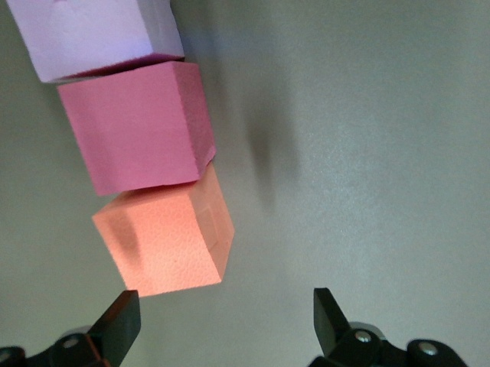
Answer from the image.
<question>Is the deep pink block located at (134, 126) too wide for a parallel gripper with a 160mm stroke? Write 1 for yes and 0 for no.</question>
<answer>0</answer>
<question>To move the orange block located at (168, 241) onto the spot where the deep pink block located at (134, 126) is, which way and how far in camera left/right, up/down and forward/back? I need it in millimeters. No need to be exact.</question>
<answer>left 12 / up 60 / back 17</answer>
